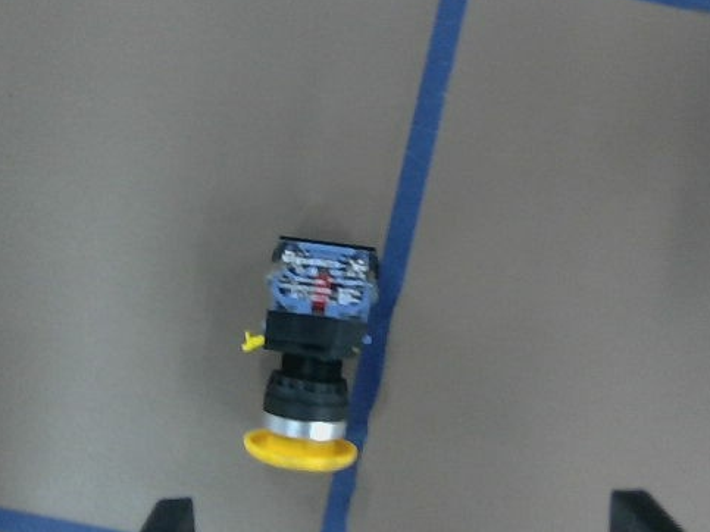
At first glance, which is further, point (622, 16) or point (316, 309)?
point (622, 16)

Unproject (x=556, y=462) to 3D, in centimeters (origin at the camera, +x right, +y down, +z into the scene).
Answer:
(7.4, 7.2, 25.2)

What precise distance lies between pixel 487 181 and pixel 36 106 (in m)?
0.165

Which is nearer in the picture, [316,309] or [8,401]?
[316,309]

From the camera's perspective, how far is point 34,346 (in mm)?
251

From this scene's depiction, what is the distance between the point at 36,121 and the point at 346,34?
11.7cm

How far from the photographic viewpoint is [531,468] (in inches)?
9.94

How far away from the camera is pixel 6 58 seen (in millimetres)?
244

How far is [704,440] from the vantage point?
25.1 cm

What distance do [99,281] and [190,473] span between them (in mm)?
79

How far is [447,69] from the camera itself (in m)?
0.244

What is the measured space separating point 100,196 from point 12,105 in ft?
0.150

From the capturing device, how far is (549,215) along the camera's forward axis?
0.810 ft

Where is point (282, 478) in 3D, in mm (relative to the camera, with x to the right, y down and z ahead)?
(-27, 79, 254)

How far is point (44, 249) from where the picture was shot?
0.249 metres

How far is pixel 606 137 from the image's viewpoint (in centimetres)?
24.5

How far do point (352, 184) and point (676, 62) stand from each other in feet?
0.404

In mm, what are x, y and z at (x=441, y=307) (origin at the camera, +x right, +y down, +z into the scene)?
(32, 15, 249)

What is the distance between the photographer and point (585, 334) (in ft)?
0.818

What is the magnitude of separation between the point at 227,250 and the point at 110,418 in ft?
0.250
